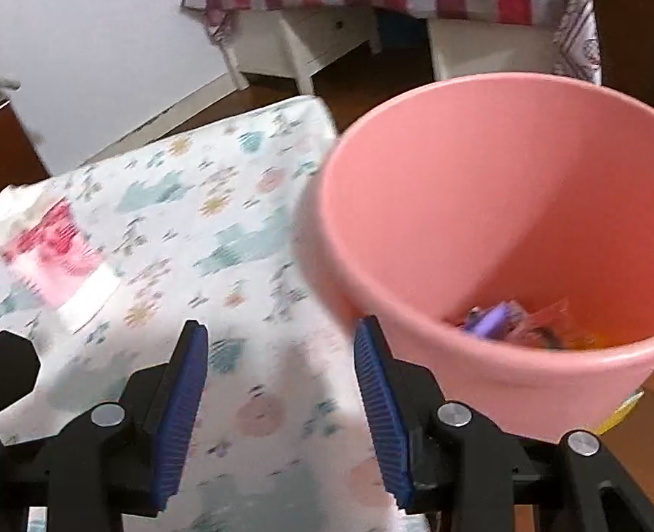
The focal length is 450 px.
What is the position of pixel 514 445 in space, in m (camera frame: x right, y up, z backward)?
(0.038, -0.036, -0.079)

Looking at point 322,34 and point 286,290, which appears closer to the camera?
point 286,290

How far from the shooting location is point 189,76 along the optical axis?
151.3 centimetres

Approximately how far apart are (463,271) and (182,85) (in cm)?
147.0

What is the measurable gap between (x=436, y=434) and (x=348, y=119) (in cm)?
130.9

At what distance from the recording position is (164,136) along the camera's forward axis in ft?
4.967

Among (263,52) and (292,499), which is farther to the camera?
(263,52)

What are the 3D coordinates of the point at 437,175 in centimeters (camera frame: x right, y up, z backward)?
(7.8, 6.1, -30.1)

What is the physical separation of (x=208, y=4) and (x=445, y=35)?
0.881m

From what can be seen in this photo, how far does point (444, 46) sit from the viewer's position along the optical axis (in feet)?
3.272

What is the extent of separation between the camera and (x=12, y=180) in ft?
1.815

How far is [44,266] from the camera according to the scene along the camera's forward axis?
0.226 metres

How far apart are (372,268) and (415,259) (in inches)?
2.81

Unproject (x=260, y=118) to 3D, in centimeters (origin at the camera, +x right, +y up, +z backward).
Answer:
(-5.3, 11.9, -34.7)

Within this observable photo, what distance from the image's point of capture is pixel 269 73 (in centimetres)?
150.3

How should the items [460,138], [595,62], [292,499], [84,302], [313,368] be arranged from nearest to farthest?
1. [292,499]
2. [313,368]
3. [84,302]
4. [460,138]
5. [595,62]

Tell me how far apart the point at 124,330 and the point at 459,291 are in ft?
0.922

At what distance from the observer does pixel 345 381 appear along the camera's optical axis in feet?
0.596

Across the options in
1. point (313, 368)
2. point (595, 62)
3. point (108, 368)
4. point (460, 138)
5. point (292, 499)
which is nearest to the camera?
point (292, 499)

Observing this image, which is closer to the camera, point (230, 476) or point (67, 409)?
point (230, 476)

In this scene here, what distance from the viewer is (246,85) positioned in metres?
1.644

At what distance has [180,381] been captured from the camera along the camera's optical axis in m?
0.094

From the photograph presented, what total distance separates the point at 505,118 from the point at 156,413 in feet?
0.942
